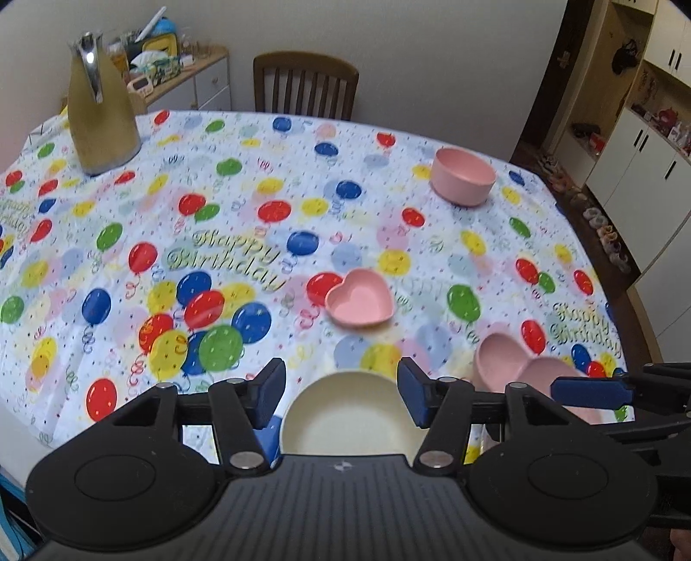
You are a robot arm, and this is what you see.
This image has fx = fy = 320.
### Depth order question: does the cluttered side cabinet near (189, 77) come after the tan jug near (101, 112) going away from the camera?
yep

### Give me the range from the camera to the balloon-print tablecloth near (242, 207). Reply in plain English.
In this image, the depth of the balloon-print tablecloth near (242, 207) is roughly 42.0 cm.

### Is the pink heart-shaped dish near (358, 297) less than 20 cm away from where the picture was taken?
nope

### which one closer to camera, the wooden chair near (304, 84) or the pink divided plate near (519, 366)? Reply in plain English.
Of the pink divided plate near (519, 366) and the wooden chair near (304, 84), the one nearer the lens is the pink divided plate.

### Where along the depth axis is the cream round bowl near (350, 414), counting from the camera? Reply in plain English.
The picture puts the cream round bowl near (350, 414) at a depth of 26.4 cm.

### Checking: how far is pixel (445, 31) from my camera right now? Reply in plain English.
Pixel (445, 31) sits 85.5 cm from the camera.

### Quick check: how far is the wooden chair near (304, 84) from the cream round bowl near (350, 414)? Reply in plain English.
distance from the wooden chair near (304, 84) to the cream round bowl near (350, 414) is roughly 121.9 cm

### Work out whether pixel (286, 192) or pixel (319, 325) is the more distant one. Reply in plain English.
For pixel (286, 192) versus pixel (319, 325), the deeper object is pixel (286, 192).

